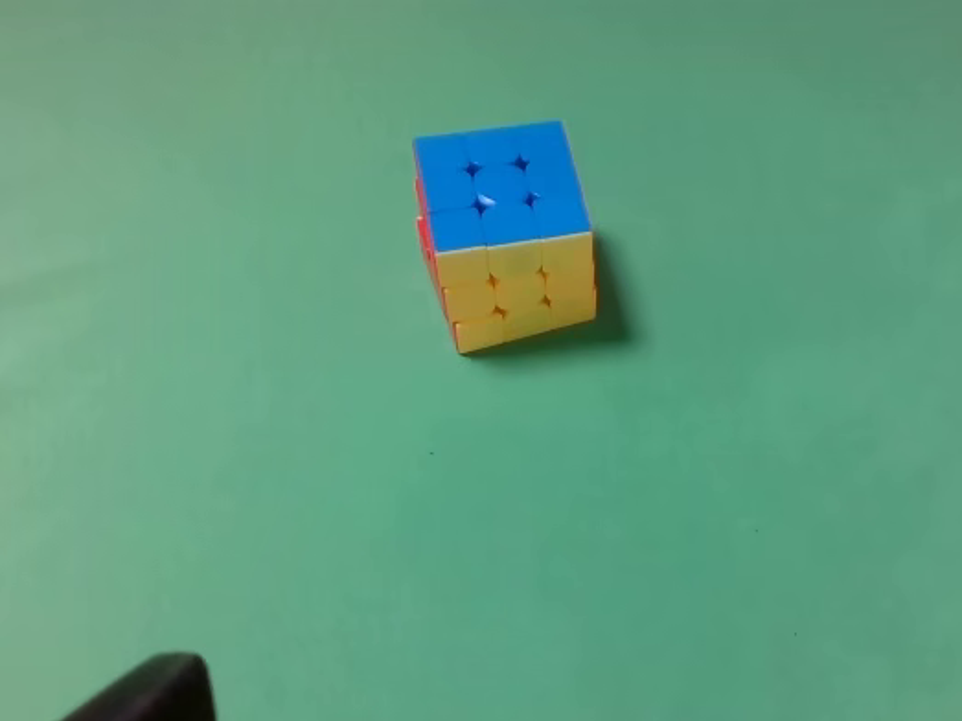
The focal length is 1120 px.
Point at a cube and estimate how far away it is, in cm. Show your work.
Pixel: (504, 230)
Edges: (479, 130), (531, 335)
Size in pixels = sqrt((531 - 479)^2 + (335 - 130)^2) = 211 px
Real size ≈ 7.7 cm
Distance from the camera = focal length * real size / size in pixels = 1120 * 7.7 / 211 = 40.9 cm
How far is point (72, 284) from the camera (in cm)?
44.3
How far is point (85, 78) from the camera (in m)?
0.51
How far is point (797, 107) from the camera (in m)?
0.50
